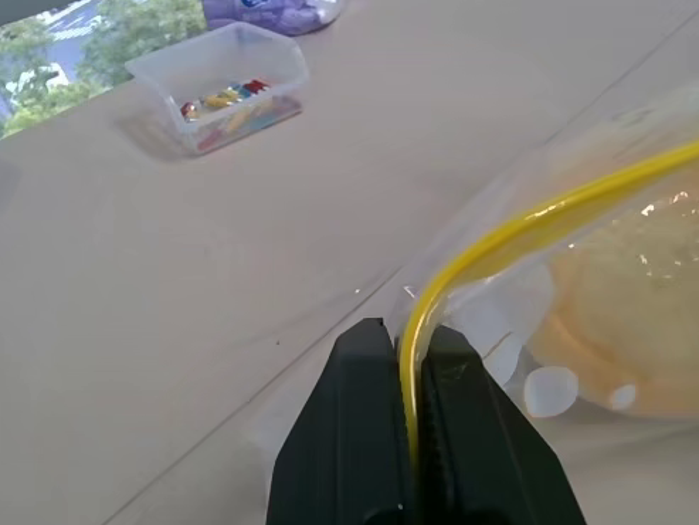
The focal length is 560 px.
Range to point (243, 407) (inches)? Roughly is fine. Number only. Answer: 7
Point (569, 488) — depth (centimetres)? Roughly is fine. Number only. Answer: 6
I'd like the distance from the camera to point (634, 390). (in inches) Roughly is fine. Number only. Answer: 6
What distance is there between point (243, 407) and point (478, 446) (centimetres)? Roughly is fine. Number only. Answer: 13
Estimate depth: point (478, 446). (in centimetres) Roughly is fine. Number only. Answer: 6
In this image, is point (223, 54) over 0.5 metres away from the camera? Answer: no
